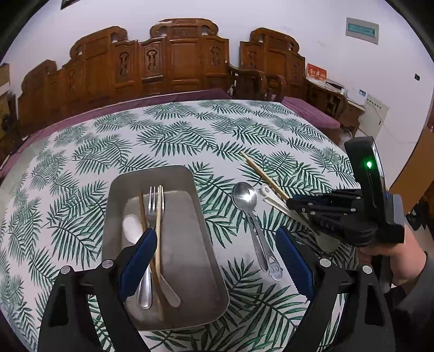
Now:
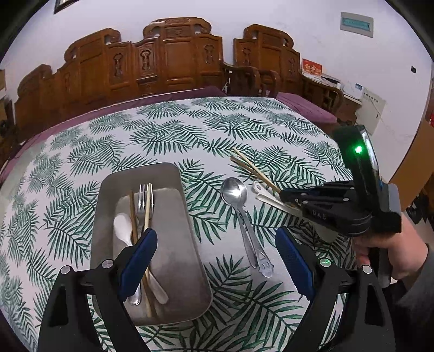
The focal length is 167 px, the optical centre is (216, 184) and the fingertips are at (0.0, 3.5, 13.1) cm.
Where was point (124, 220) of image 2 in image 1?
[133, 221]
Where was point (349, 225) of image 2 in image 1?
[356, 236]
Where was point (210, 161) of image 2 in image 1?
[220, 165]
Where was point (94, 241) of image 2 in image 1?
[104, 242]
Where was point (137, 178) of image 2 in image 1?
[148, 180]
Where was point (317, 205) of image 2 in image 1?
[325, 216]
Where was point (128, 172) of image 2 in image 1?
[138, 173]
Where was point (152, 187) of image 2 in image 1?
[163, 189]
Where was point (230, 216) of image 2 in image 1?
[240, 220]
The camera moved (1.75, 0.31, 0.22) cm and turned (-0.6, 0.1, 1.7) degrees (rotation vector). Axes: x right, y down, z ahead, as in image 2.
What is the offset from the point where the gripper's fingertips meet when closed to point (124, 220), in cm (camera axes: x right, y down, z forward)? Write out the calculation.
Match in image 1: (133, 221)
Lens distortion: too large to triangulate
Depth ≈ 21.0 cm
Right of the camera ≈ -13.3 cm
Down from the camera ≈ 5.2 cm
From the fingertips = (right, down, depth) - fingertips = (-13.3, 5.2, 21.0) - (0.0, 3.5, 13.1) = (-13.3, 1.7, 7.9) cm
Is that point where the fingertips would close? no
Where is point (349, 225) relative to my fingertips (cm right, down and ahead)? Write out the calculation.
Match in image 1: (356, 236)
Lens distortion: too large to triangulate
Depth ≈ 11.6 cm
Right of the camera ≈ 12.4 cm
Down from the camera ≈ 3.9 cm
From the fingertips = (right, down, depth) - fingertips = (12.4, 3.9, 11.6) - (0.0, 3.5, 13.1) = (12.4, 0.4, -1.5) cm
Is that point where the fingertips would close? no
